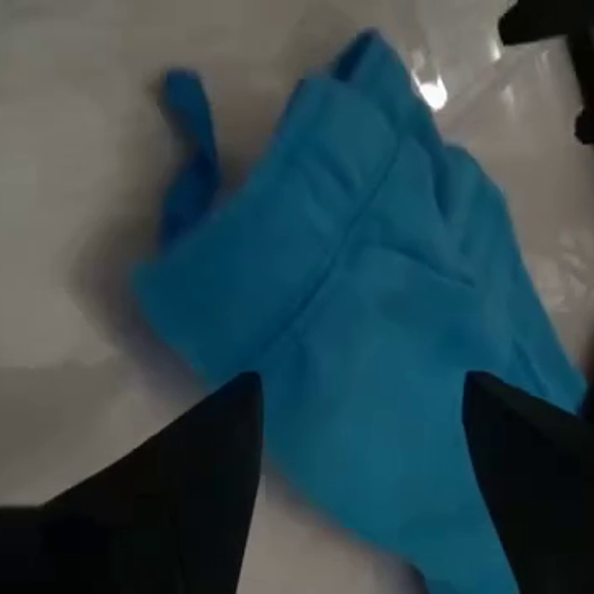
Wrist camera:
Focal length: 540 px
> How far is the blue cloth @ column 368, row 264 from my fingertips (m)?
Approximately 0.098 m.
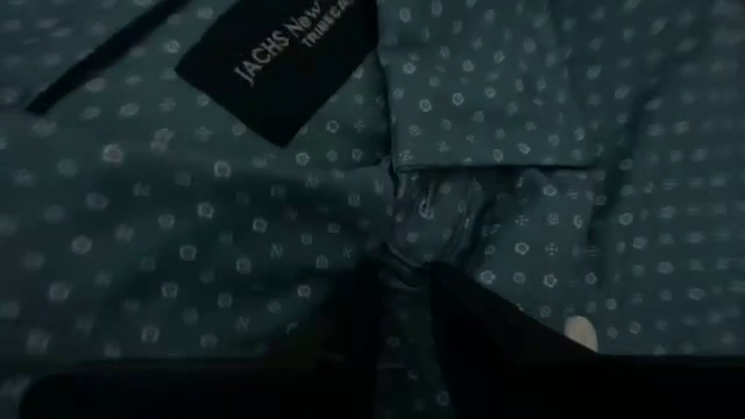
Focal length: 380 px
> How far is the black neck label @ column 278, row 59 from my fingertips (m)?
Approximately 0.070 m.
